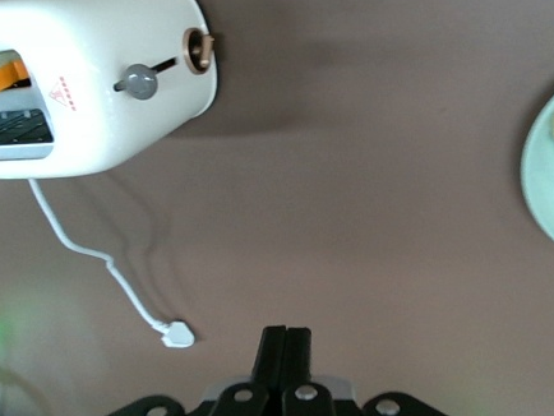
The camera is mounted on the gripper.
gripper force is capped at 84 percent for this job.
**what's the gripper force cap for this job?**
it's capped at 84 percent.

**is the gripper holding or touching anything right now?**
no, it doesn't look like it's holding or touching anything.

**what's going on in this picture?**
a white toaster with a white cord and plug sits on a brownish surface, with a black gripper at the bottom and part of a pale green round item at the right edge.

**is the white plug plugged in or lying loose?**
lying loose, not plugged in

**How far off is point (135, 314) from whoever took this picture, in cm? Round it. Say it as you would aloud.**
seventy centimetres

